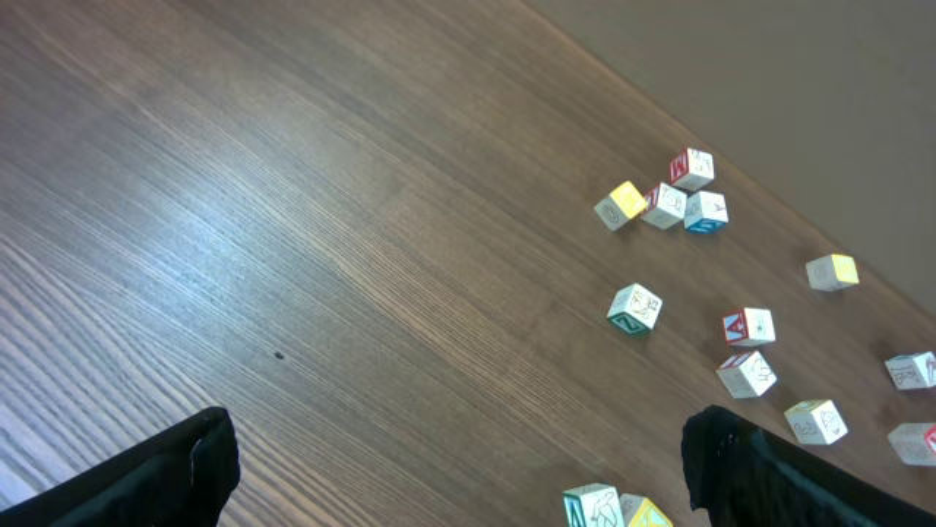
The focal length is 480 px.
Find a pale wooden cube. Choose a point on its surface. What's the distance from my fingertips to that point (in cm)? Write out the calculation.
Where the fingertips would meet: pixel (463, 433), depth ≈ 9.5 cm
Pale wooden cube: pixel (911, 438), depth ≈ 45.3 cm
Forward = object depth - fingertip depth = 45.3 - 9.5 = 35.8 cm
Right of the fingertips ≈ 42.8 cm
Down from the fingertips ≈ 13.3 cm
Straight-line distance = sqrt(forward^2 + right^2 + down^2) = sqrt(35.8^2 + 42.8^2 + 13.3^2) = 57.4 cm
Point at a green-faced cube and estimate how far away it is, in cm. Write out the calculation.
Location: (638, 305)
Opposite edges: (614, 299), (656, 320)
Apparent size = sqrt((656 - 614)^2 + (320 - 299)^2) = 47 px
Actual size ≈ 3.8 cm
Depth = focal length * actual size / apparent size = 480 * 3.8 / 47 = 38.8 cm
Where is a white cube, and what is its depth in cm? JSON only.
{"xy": [813, 417], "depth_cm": 41.7}
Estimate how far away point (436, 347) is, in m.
0.374
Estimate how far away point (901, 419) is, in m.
0.481
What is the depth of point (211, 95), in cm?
39.5
